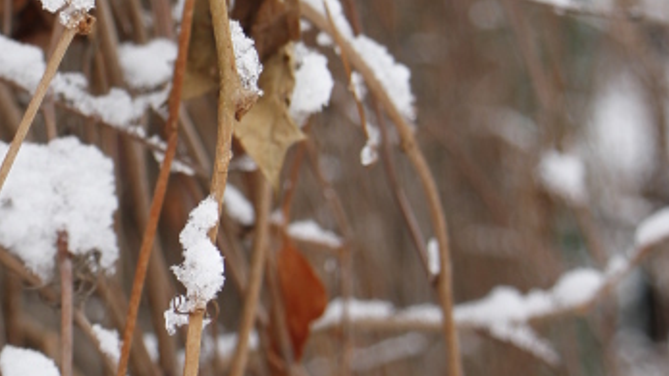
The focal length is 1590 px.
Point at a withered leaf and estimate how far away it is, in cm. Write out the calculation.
Location: (272, 118)
Edge pixels: (272, 188), (282, 47)
Size in pixels = √((282 − 272)² + (188 − 47)²) = 141 px
True size ≈ 4.0 cm
Depth = focal length × true size / size in pixels = 1590 × 4.0 / 141 = 45.1 cm
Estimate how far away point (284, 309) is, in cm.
53.0
